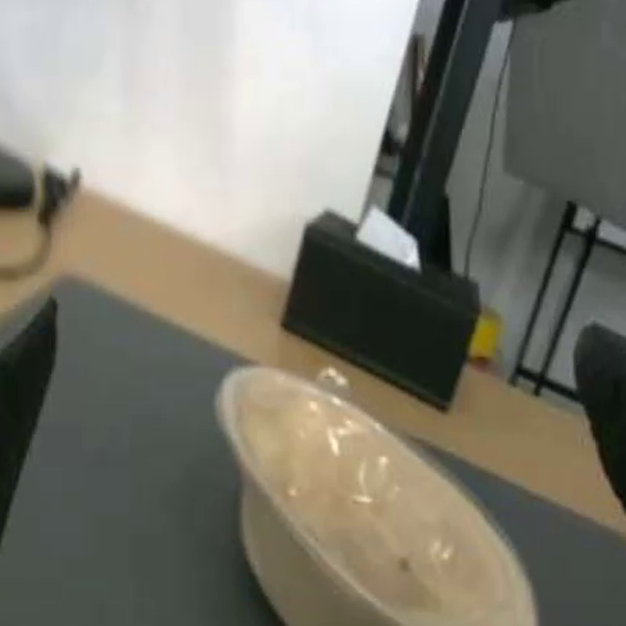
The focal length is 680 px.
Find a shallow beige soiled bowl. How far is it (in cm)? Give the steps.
Location: (374, 554)
Opposite edges: (269, 604), (442, 471)
Apparent size = √((442 - 269)² + (604 - 471)²) = 218 px
Real size ≈ 13.4 cm
Distance = focal length · real size / apparent size = 680 · 13.4 / 218 = 41.8 cm
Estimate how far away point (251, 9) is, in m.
0.847
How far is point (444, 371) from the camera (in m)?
0.732
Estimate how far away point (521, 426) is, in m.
0.815
